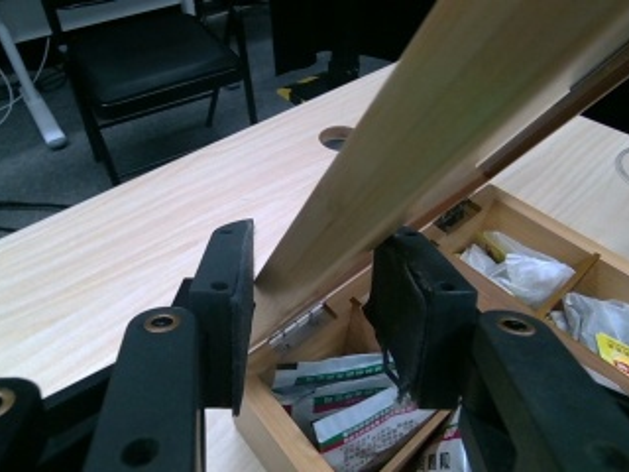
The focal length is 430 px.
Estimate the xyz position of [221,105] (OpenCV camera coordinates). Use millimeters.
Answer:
(-372, -516, 1660)

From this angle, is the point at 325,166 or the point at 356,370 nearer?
the point at 356,370

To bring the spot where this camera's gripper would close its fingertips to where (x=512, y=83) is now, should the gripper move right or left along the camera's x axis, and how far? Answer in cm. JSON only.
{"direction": "right", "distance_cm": 1.9}

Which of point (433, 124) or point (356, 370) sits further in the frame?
point (356, 370)

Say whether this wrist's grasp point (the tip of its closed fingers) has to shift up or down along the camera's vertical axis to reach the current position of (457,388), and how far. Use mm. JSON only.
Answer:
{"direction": "down", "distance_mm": 21}

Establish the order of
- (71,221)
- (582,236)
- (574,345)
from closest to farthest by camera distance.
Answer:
(574,345), (582,236), (71,221)

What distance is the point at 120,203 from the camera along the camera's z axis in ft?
1.278

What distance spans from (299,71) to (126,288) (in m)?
1.668

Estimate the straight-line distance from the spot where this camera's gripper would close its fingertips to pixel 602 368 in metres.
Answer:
0.182

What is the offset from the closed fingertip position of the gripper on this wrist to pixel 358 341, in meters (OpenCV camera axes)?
(0.024, 0.051, 0.127)

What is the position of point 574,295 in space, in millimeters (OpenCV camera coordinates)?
(152, 35, 262)

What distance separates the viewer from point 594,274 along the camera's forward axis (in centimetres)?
27.5

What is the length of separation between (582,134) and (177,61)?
0.892 metres

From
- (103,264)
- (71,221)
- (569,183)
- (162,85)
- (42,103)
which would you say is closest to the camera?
(103,264)

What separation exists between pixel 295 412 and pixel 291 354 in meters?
0.028

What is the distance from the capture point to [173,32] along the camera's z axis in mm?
1157

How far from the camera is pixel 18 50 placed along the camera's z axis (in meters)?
1.612

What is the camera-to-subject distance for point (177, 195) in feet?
1.319

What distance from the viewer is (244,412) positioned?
8.35 inches

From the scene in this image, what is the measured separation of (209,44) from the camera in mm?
1108

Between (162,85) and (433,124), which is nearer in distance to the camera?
(433,124)

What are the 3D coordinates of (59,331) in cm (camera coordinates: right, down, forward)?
(-18.5, 7.0, 29.5)

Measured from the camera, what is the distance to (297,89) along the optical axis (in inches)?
66.63

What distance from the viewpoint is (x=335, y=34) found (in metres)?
1.562

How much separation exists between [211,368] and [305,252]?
0.029 meters

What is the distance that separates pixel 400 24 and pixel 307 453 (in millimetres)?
1521

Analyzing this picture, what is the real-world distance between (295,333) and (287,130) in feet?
1.032
